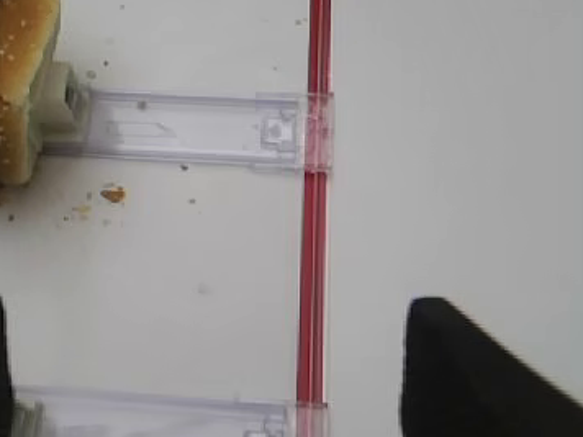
Guess how far the surface at (367,189) is from the lens. Tell me briefly.

Close to 36.2 centimeters.

How much distance separates the camera from the surface at (508,310)? Answer in a sentence.

Its depth is about 34.8 centimeters.

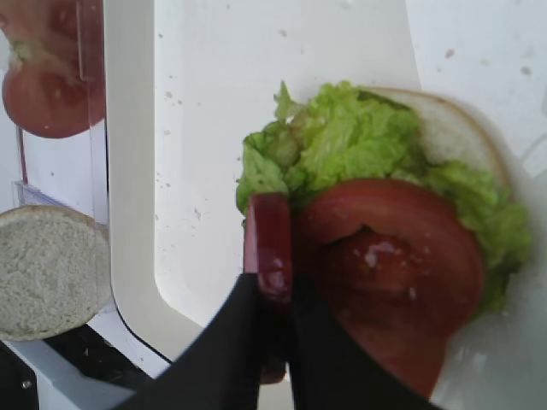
Guess how far the surface at (68,213) is from the lens. Tell me briefly.

Close to 25.5 centimeters.

How much distance separates the camera from the surface at (334,331)? Answer in a sentence.

Its depth is about 8.6 centimeters.

